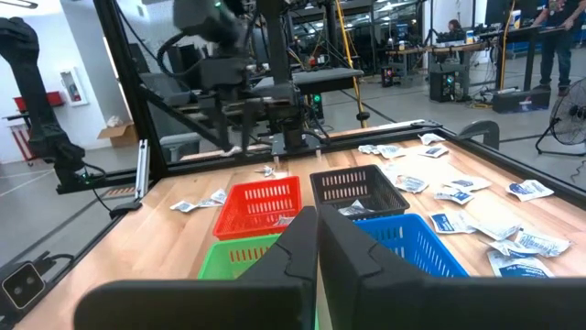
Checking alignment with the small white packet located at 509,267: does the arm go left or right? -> right
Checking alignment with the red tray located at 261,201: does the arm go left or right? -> left
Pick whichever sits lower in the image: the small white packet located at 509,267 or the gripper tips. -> the small white packet located at 509,267
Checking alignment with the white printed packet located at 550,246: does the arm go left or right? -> right
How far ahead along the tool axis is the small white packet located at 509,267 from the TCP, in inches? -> approximately 6.2 in
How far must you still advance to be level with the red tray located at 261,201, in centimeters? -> approximately 35.2 cm
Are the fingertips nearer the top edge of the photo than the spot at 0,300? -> yes
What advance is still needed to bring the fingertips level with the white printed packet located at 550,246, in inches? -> approximately 7.2 in
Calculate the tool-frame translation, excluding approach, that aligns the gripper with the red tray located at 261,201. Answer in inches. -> left by 2.5 in, then down by 6.9 in
